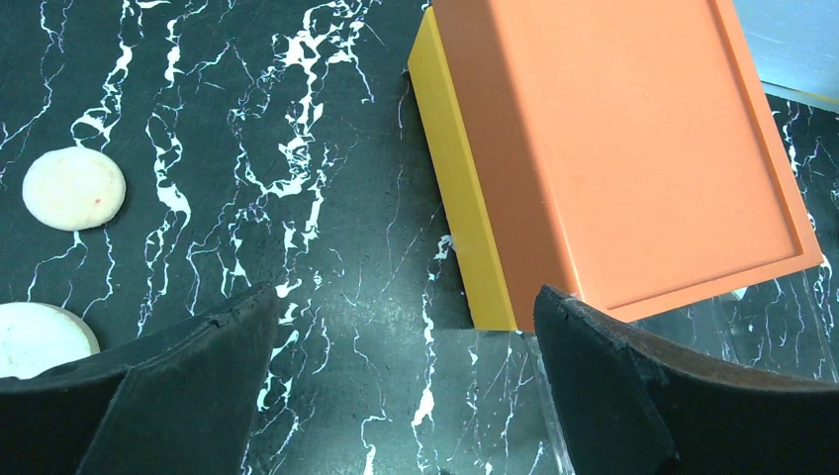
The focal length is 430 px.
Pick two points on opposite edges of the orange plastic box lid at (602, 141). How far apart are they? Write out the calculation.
Real size ≈ 17.4 cm
Opposite edges: (478, 175), (765, 99)
Size in pixels = sqrt((765 - 478)^2 + (175 - 99)^2) = 297 px
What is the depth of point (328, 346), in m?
0.314
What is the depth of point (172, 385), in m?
0.083
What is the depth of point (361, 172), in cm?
34.4
